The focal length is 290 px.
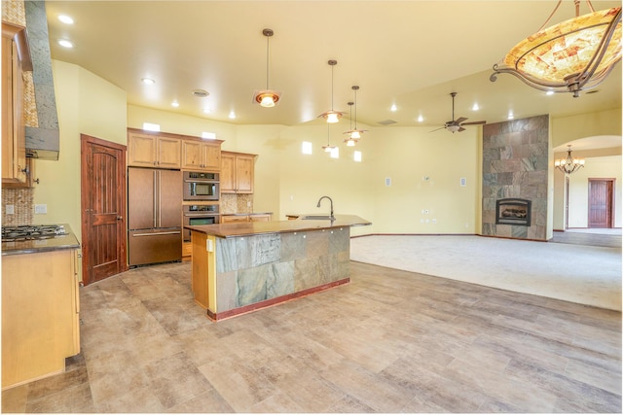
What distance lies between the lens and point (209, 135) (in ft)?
23.1

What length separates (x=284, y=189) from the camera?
25.6ft

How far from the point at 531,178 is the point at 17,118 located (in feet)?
35.6

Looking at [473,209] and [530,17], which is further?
[473,209]

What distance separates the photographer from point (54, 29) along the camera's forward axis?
10.9ft

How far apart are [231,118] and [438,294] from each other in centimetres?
578

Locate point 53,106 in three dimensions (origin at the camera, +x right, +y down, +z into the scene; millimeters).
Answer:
(-2556, -1001, 2832)

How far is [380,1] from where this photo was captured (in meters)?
2.82

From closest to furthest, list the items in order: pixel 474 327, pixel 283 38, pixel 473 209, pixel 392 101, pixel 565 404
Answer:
pixel 565 404 < pixel 474 327 < pixel 283 38 < pixel 392 101 < pixel 473 209

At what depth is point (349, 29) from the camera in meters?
3.29

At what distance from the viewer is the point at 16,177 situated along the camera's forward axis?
6.36ft

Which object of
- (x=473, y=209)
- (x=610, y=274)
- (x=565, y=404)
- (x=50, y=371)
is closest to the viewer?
(x=565, y=404)

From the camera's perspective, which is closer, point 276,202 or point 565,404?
point 565,404

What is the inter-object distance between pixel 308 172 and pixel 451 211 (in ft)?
16.9

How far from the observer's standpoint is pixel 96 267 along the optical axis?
446 cm

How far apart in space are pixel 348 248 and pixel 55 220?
13.8ft

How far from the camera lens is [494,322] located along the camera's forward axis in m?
3.01

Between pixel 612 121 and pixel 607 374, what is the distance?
8658 millimetres

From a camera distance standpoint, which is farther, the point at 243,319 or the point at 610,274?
the point at 610,274

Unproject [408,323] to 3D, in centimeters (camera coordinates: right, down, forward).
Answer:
(101, 121, 299)

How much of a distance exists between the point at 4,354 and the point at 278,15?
371 centimetres

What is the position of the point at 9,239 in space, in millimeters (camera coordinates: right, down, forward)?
(-2496, 265, 2365)

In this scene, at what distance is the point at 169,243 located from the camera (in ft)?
18.4
